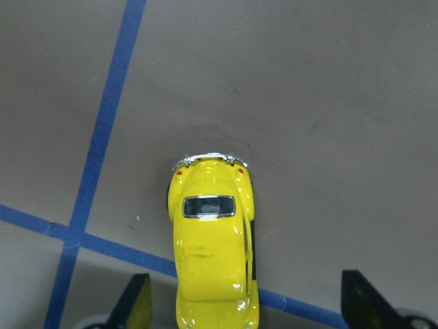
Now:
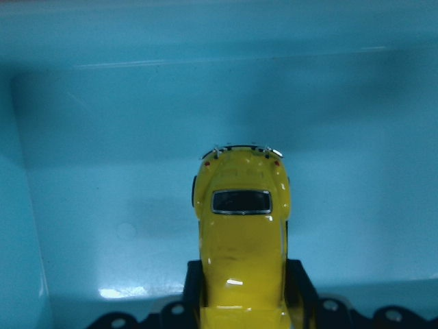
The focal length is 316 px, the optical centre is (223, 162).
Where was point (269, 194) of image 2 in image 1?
moved
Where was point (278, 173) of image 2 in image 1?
moved
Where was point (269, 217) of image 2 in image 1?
moved
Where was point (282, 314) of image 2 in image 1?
moved
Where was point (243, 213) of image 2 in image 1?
moved
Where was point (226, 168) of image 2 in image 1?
moved
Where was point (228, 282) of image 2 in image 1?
moved
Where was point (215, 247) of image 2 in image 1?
moved
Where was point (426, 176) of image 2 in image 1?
out of view
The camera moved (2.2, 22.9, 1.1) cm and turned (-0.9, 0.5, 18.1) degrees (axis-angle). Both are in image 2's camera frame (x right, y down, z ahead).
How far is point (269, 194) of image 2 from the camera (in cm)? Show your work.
Same point in image 1: it moved, so can't triangulate
Estimated depth ≈ 14.1 cm
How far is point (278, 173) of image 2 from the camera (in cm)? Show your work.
Same point in image 1: it moved, so can't triangulate
Estimated depth ≈ 15.2 cm
